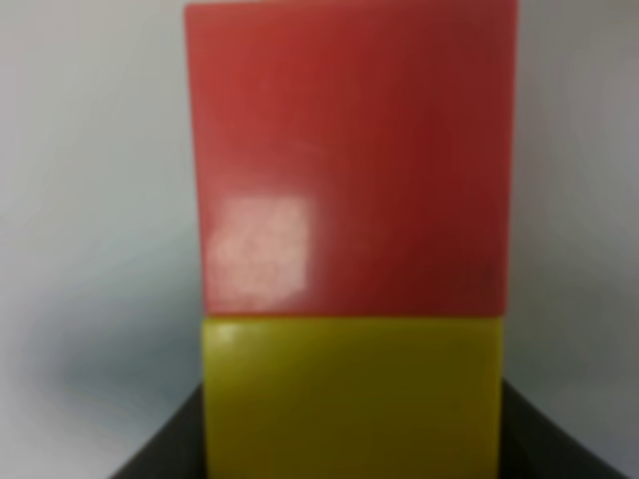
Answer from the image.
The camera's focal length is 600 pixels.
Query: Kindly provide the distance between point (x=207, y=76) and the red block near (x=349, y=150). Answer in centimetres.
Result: ~2.3 centimetres.
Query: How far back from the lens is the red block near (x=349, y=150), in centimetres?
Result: ~8.7 centimetres.
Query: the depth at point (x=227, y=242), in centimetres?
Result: ~9.0 centimetres.
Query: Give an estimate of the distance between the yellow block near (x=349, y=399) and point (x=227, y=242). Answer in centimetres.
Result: ~3.0 centimetres.
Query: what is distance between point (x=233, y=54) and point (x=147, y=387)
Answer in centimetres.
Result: ~7.5 centimetres.
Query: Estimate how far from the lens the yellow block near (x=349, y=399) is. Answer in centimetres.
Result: ~9.2 centimetres.
